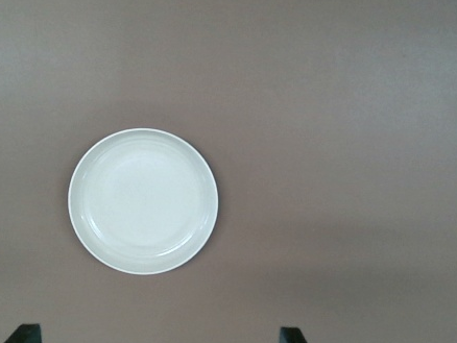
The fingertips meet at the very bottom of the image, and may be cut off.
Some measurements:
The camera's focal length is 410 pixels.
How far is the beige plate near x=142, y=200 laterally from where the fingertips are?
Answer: Should be 5.1 cm to the left.
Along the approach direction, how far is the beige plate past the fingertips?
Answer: Approx. 39.3 cm.
